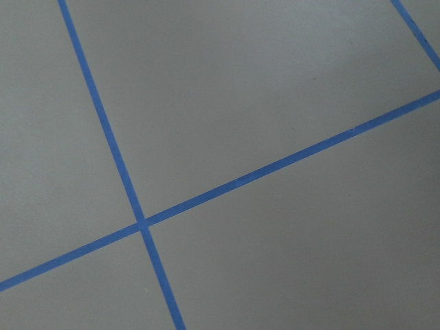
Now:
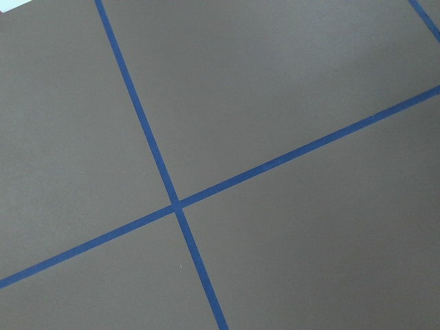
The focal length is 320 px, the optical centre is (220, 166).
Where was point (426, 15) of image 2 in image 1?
[411, 20]
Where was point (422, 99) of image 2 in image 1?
[404, 111]
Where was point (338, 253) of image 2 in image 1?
[313, 276]
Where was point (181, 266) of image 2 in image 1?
[147, 290]
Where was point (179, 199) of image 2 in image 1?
[145, 216]
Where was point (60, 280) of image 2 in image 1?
[15, 304]
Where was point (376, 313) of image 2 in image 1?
out of view
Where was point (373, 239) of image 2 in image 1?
[350, 261]
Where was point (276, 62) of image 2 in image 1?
[252, 68]
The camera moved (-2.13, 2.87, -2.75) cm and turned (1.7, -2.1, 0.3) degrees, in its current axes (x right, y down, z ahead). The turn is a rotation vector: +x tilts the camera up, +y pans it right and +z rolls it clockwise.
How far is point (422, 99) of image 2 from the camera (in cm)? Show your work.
Same point in image 1: (404, 111)
Lens distortion: small
With the camera's turn undone = (404, 111) rotated by (-1.7, 2.1, -0.3) degrees = (419, 119)
Parallax in y = 119 − 99 = 20 px
Pixels from centre = 119 − 166 = -47 px
Depth = (focal length × move down − pixels from centre × move ahead) ÷ parallax = (320 × 2.87 − (-47) × (-2.75)) ÷ 20 = (918.4 − 129.25) ÷ 20 = 789.15 ÷ 20 = 39.5 cm
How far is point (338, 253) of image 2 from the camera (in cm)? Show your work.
Same point in image 1: (313, 276)
Lens distortion: small
With the camera's turn undone = (313, 276) rotated by (-1.7, 2.1, -0.3) degrees = (328, 288)
Parallax in y = 288 − 253 = 35 px
Pixels from centre = 288 − 166 = 122 px
Depth = (focal length × move down − pixels from centre × move ahead) ÷ parallax = (320 × 2.87 − 122 × (-2.75)) ÷ 35 = (918.4 − (-335.5)) ÷ 35 = 1253.9 ÷ 35 = 35.8 cm
